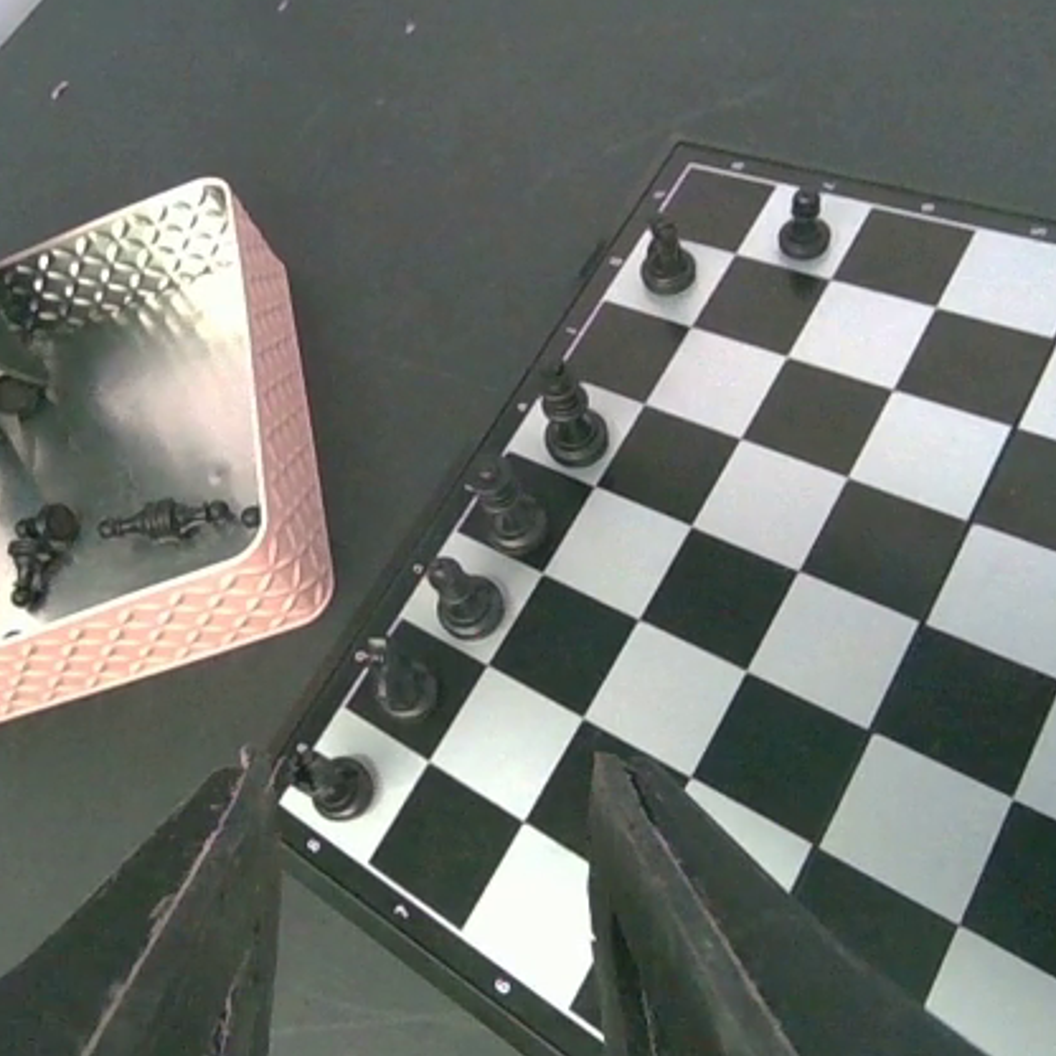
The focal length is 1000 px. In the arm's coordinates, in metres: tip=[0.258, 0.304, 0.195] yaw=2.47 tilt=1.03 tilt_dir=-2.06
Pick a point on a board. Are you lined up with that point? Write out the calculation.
Board: pixel (884, 567)
Going straight down, the gripper lands at: (644, 972)
Offset right in the image ≈ 0.073 m
Offset up in the image ≈ 0.094 m
Image right, in the arm's axes = (cos(yaw), sin(yaw)) = (cos(2.47), sin(2.47)) = (-0.783, 0.622)
Image up, in the arm's axes = (-sin(yaw), cos(yaw)) = (-0.622, -0.783)
Move = offset right × image right + offset up × image up = 0.073 × (-0.783, 0.622) + 0.094 × (-0.622, -0.783) = (-0.116, -0.028) m
Target = tip + move = (0.258, 0.304) + (-0.116, -0.028) = (0.142, 0.276) m
Length of the move = √((-0.116)² + (-0.028)²) = 0.119 m
Lined up (within 0.02 m)? 0.119 ≥ 0.02, so no
